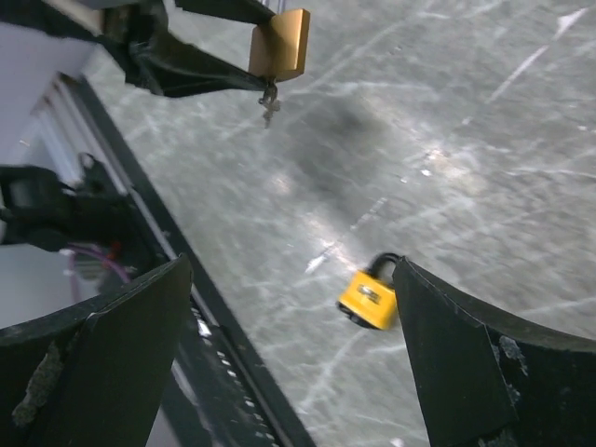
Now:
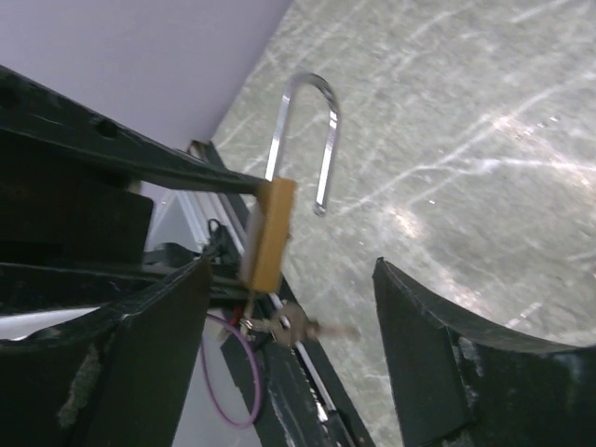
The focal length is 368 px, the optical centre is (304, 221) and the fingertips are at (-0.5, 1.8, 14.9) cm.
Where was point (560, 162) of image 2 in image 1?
[401, 83]
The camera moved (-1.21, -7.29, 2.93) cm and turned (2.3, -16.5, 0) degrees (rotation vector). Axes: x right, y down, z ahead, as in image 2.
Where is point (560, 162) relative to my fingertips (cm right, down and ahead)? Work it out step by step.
In image 1: (401, 83)
Lens distortion: small
Corrected for the turn = (401, 83) rotated by (-2.3, 16.5, 0) degrees = (525, 83)
Shift in y = 83 - 162 = -79 px
Pixels from centre = 83 - 221 = -138 px
Depth = (focal length · move down - pixels from centre · move ahead) / shift = (368 · (-7.29) - (-138) · 2.93) / (-79) = (-2682.72 - (-404.34)) / (-79) = -2278.38 / (-79) = 28.8 cm
Right of the camera ≈ 20.3 cm
Down from the camera ≈ -4.7 cm
Offset = (right, down, depth) - fingertips = (20.3, -4.7, 28.8) - (-0.5, 1.8, 14.9) = (20.8, -6.5, 13.9) cm
Is that point where the fingertips would close? no
